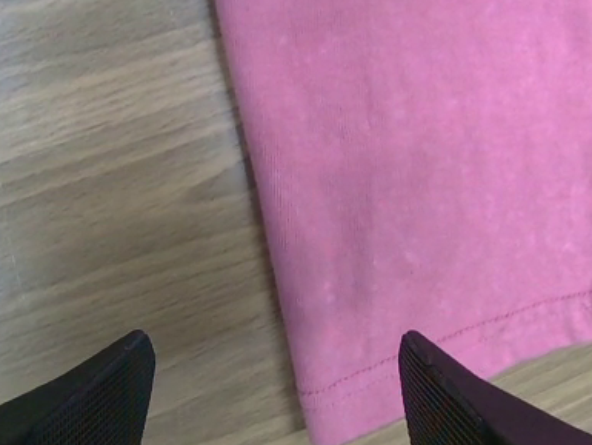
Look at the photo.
Q1. So which is further, the point at (56, 82) or the point at (472, 310)?
A1. It would be the point at (472, 310).

Q2. What distance is the point at (357, 90) from the camera at?
A2. Around 16.6 cm.

Q3. I want the one farther from the camera, the point at (325, 411) or the point at (189, 57).
A3. Farther: the point at (325, 411)

Q4. Is the point at (323, 434) nearer the camera than the point at (140, 53), or is it the reverse?
A4. The point at (140, 53) is the nearer one.

Q5. how far away is the point at (189, 57) from the point at (56, 82)
A5. The distance is about 3.2 cm.

